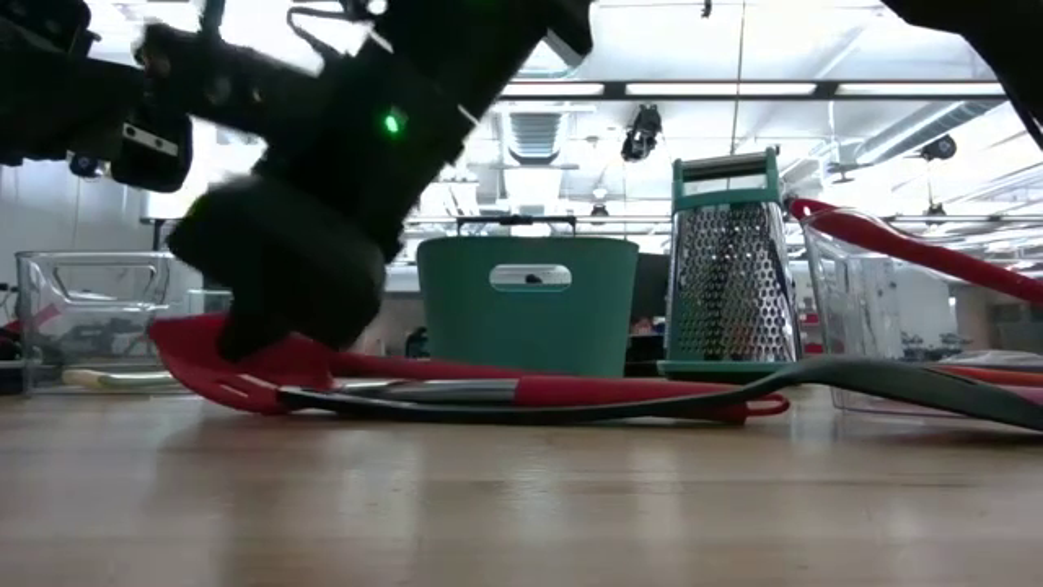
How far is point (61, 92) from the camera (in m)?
0.287
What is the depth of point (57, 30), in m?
0.338
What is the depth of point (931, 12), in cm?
33.3
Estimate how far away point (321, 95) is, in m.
0.197
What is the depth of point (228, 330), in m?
0.235
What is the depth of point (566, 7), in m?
0.205
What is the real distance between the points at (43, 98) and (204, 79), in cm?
19.2
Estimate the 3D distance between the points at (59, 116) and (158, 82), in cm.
18.2
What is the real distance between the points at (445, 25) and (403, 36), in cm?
1.6
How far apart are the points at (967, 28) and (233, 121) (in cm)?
42.1
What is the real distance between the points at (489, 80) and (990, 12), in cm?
32.3
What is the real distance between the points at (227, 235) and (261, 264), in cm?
1.1
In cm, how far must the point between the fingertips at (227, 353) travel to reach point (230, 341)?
1.4
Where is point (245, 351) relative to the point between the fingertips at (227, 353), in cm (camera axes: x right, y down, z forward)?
1.2, -0.2, -0.8
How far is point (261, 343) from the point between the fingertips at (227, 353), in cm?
2.4
